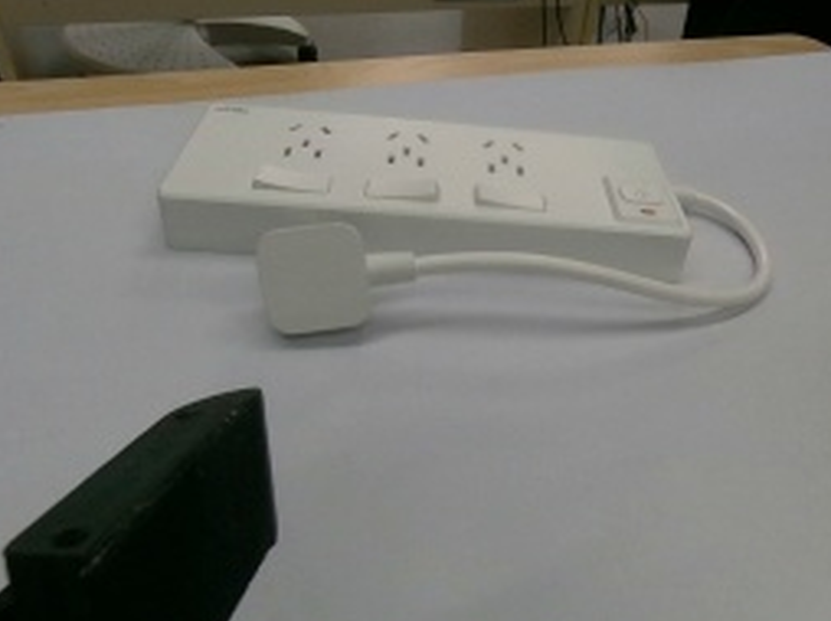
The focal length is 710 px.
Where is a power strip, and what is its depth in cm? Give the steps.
Location: (440, 187)
Edges: (169, 174), (678, 208)
Span in the image = √((678 - 169)² + (208 - 174)²) = 510 px
True span ≈ 20.8 cm
Depth = focal length · true span / span in the image = 710 · 20.8 / 510 = 29.0 cm
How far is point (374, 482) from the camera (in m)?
0.213
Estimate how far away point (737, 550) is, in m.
0.210
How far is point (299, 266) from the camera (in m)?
0.240
